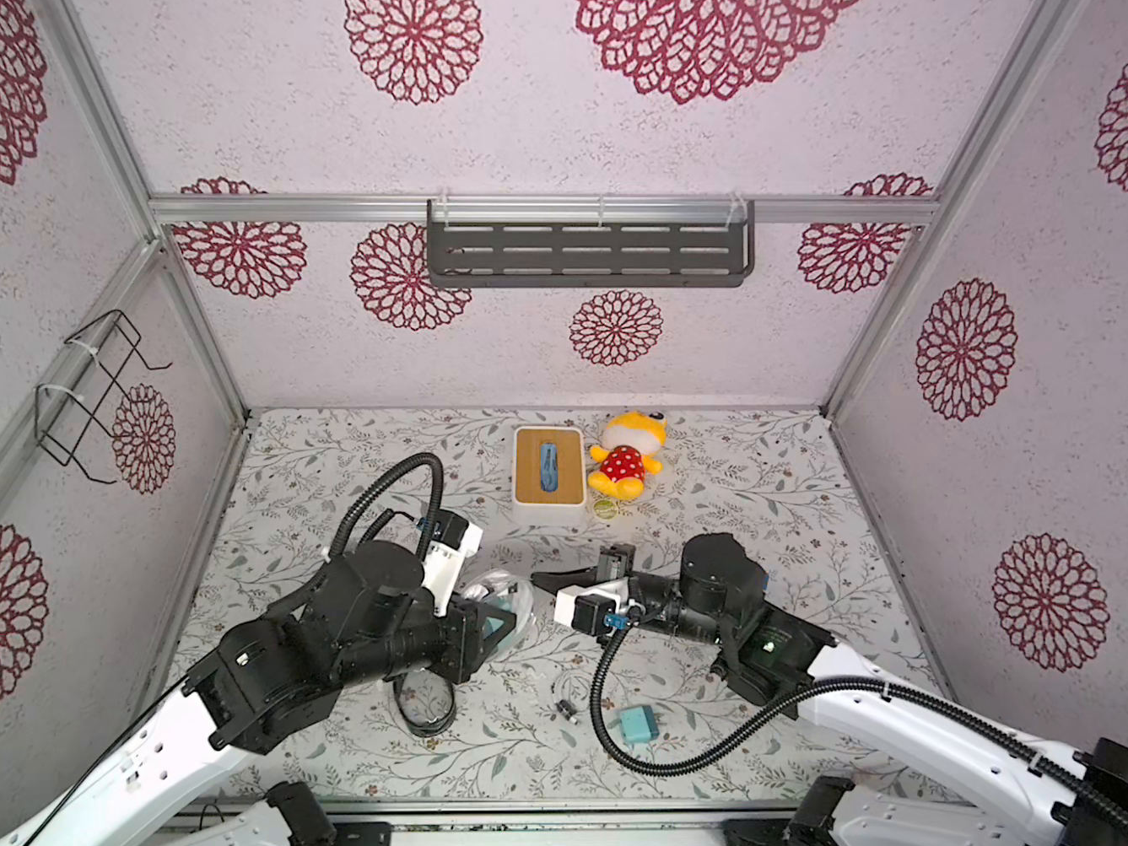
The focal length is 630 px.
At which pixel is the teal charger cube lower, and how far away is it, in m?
(638, 724), 0.844 m
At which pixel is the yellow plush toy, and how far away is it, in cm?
(622, 456), 108.3 cm
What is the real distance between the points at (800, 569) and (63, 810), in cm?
97.9
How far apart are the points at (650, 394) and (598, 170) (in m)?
0.48
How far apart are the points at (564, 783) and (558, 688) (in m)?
0.12
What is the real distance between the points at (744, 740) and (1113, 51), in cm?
86.0
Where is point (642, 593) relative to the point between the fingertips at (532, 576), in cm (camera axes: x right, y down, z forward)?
10.5, 0.6, -6.2
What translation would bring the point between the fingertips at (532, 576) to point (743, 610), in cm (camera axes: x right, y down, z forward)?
17.9, 0.8, -13.0
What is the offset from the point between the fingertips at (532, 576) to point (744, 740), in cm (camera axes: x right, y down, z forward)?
16.9, 10.8, -16.0
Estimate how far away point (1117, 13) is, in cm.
70.0
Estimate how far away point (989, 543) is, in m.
0.90
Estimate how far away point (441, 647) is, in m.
0.56
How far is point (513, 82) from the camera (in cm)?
82.9
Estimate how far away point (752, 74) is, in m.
0.83
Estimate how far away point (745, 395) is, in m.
1.27
